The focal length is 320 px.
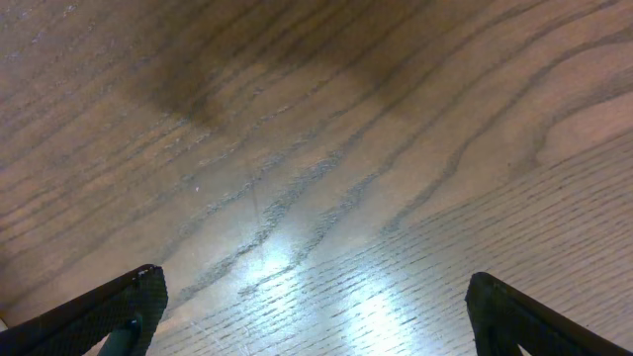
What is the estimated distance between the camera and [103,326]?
7.0 centimetres

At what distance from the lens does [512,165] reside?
0.149m

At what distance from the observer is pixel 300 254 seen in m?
0.160

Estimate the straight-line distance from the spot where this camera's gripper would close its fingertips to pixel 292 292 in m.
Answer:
0.075

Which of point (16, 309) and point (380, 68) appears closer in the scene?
point (380, 68)

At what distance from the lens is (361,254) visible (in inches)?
6.29

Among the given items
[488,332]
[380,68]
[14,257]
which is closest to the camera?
[488,332]

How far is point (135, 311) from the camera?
0.082 m

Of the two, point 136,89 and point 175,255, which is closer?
point 136,89

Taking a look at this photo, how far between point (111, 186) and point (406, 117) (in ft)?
0.457

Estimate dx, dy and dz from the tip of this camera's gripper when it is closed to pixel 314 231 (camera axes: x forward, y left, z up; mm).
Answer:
(62, 0, 8)

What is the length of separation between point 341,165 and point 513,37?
9.0 centimetres

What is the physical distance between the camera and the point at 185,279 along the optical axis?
0.534 feet

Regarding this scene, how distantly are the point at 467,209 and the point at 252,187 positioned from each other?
0.103 metres

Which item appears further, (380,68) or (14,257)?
(14,257)

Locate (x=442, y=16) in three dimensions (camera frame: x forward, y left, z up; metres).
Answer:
(0.131, -0.053, 0.066)

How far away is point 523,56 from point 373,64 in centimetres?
6.5

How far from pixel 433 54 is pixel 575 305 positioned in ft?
0.499

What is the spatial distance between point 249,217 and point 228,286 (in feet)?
0.132

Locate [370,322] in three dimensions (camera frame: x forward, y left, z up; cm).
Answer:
(17.0, -3.0, -7.8)

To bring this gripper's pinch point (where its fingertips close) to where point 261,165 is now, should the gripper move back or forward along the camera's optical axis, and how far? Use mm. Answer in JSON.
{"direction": "forward", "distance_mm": 53}

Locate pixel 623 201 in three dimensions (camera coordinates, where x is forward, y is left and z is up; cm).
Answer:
(15.4, -15.0, -1.2)

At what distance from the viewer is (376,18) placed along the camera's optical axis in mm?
131

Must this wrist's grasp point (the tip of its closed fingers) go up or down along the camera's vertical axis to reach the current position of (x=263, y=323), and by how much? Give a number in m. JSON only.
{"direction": "down", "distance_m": 0.043}

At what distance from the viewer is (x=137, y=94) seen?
0.138 meters

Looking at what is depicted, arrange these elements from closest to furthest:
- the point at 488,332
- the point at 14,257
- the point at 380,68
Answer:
the point at 488,332
the point at 380,68
the point at 14,257

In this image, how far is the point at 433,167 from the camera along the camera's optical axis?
5.85 inches
